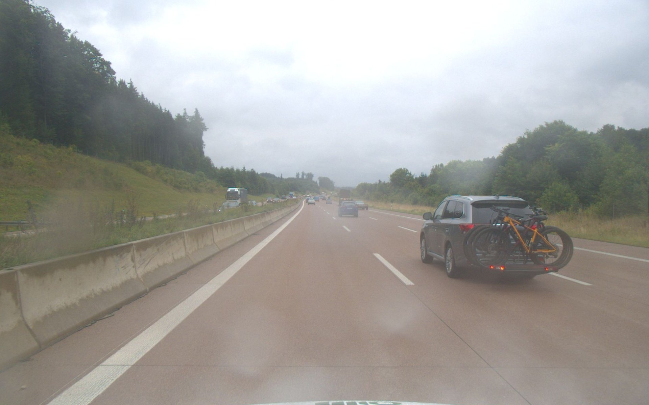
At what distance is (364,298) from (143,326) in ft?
11.3

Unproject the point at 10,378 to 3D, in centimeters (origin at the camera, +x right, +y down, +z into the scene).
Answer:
(-276, 148, 471)

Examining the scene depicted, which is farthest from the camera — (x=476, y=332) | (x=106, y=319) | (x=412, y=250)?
(x=412, y=250)

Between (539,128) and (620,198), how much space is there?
2994 centimetres

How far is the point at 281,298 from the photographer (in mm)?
8629

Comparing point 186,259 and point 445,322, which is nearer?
point 445,322

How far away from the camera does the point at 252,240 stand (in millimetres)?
20817

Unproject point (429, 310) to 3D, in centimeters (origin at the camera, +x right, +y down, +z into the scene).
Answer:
(141, 150, 772)

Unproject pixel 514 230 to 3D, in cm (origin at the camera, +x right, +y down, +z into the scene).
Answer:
(283, 46, 837)

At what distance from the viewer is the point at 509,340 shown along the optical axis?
6.09 metres

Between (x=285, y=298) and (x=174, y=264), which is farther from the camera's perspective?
(x=174, y=264)

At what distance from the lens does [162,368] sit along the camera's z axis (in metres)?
4.93

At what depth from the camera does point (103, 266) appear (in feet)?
25.0

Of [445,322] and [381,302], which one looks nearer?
[445,322]

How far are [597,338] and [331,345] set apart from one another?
3076mm

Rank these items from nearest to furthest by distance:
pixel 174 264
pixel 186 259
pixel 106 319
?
1. pixel 106 319
2. pixel 174 264
3. pixel 186 259

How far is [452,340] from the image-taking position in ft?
19.9

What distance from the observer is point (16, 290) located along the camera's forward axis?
538 cm

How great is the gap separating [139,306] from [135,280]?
2.99ft

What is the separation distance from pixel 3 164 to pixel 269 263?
64.0 metres

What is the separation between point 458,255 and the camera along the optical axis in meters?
10.6

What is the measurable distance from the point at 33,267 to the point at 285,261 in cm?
838

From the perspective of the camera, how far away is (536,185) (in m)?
68.5
